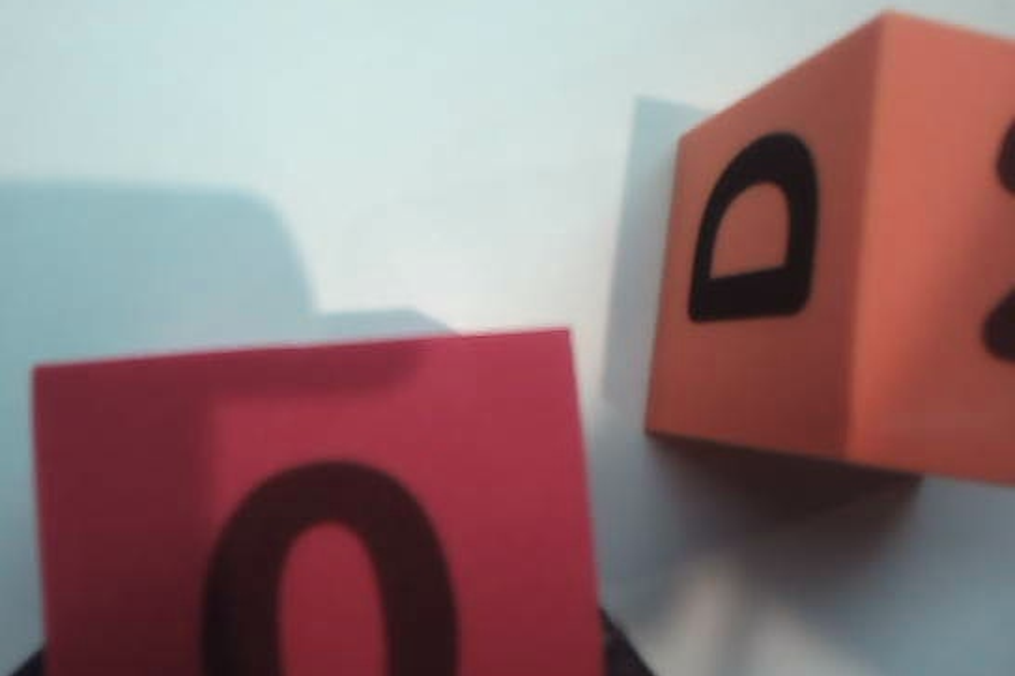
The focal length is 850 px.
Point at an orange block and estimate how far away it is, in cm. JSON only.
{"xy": [838, 314], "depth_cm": 9.4}
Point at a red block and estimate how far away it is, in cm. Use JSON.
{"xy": [298, 535], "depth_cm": 7.8}
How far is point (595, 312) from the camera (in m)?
0.14
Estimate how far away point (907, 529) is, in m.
0.14
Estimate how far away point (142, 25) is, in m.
0.13
